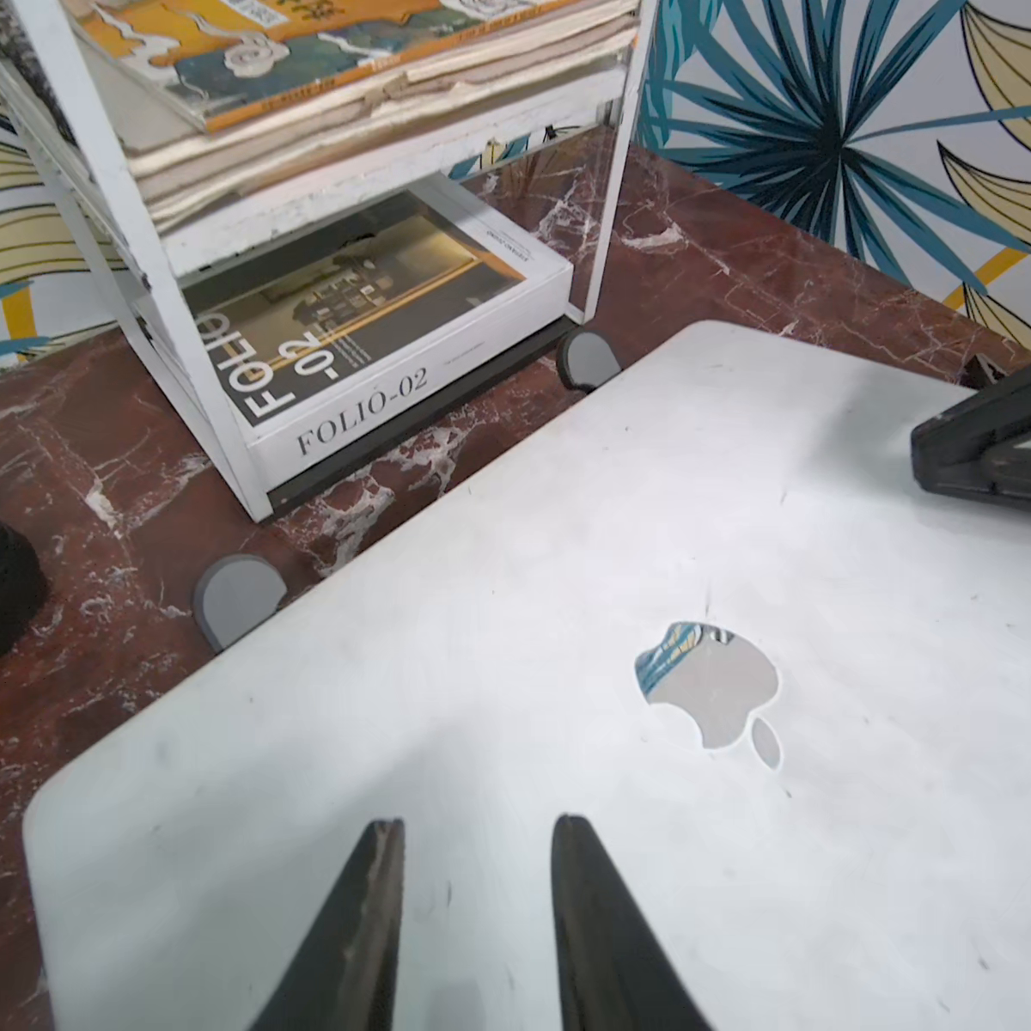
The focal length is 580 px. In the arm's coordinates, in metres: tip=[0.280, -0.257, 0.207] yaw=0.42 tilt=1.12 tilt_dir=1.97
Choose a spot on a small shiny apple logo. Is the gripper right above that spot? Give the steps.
Small shiny apple logo: pixel (707, 674)
Going straight down, the gripper lands at: (463, 881)
Gap right in the image ≈ 0.066 m
Gap up in the image ≈ 0.046 m
Image right, in the arm's axes = (cos(yaw), sin(yaw)) = (cos(0.42), sin(0.42)) = (0.913, 0.408)
Image up, in the arm's axes = (-sin(yaw), cos(yaw)) = (-0.408, 0.913)
Move = gap right × image right + gap up × image up = 0.066 × (0.913, 0.408) + 0.046 × (-0.408, 0.913) = (0.041, 0.069) m
Target = tip + move = (0.280, -0.257) + (0.041, 0.069) = (0.321, -0.188) m
Length of the move = √(0.041² + 0.069²) = 0.080 m
Lined up (within 0.02 m)? 0.080 ≥ 0.02, so no
